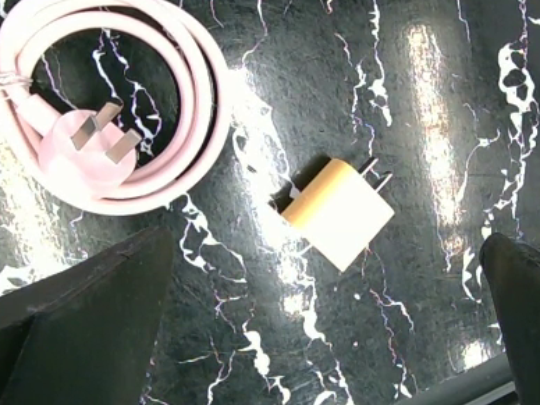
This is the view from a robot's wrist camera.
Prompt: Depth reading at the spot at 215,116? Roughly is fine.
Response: 268mm.

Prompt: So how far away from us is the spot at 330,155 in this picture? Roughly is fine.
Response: 292mm.

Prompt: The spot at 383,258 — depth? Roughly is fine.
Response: 315mm.

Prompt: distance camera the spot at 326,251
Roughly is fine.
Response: 274mm.

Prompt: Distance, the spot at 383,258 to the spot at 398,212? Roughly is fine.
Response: 28mm.

